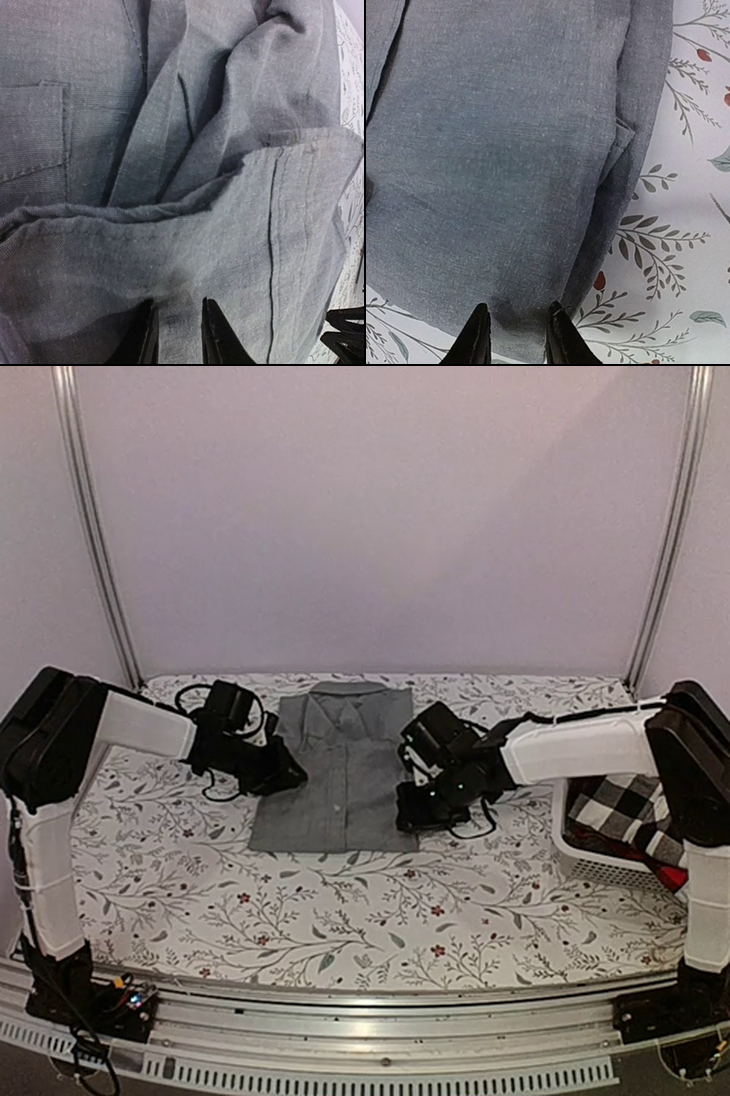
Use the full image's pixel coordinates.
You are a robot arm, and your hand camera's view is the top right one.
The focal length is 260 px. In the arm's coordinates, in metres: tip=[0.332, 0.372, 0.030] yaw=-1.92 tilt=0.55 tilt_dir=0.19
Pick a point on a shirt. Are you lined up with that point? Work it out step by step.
Shirt: at (498, 151)
Spot straight below the gripper: (519, 309)
Gap right in the image ≈ -0.006 m
Gap up in the image ≈ 0.063 m
Image right, in the arm's axes = (cos(yaw), sin(yaw)) = (cos(-1.92), sin(-1.92)) = (-0.342, -0.940)
Image up, in the arm's axes = (-sin(yaw), cos(yaw)) = (0.940, -0.342)
Move = gap right × image right + gap up × image up = -0.006 × (-0.342, -0.940) + 0.063 × (0.940, -0.342) = (0.061, -0.016) m
New position = tip + move = (0.332, 0.372) + (0.061, -0.016) = (0.393, 0.356) m
Length of the move = √(0.061² + (-0.016)²) = 0.063 m
Lined up (within 0.02 m)? 0.063 ≥ 0.02, so no
